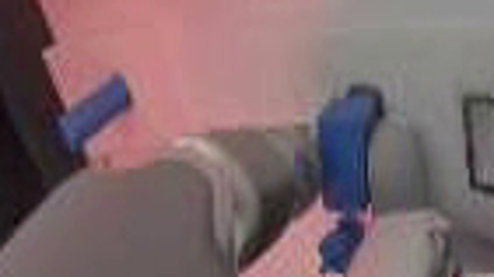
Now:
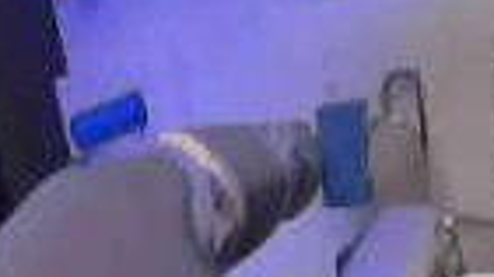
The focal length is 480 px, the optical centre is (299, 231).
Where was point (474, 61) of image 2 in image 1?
[448, 74]
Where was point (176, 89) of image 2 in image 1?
[160, 81]
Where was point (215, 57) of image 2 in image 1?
[188, 47]
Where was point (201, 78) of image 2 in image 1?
[178, 65]
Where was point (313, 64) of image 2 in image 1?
[281, 65]
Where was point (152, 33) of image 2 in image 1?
[125, 17]
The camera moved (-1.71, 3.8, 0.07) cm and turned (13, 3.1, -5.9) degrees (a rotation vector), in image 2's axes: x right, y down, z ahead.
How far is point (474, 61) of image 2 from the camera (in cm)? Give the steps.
Match in image 1: (448, 74)
Lens distortion: too large to triangulate
Estimated depth: about 12.5 cm
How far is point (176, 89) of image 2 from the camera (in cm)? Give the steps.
Match in image 1: (160, 81)
Lens distortion: too large to triangulate
Estimated depth: about 22.9 cm
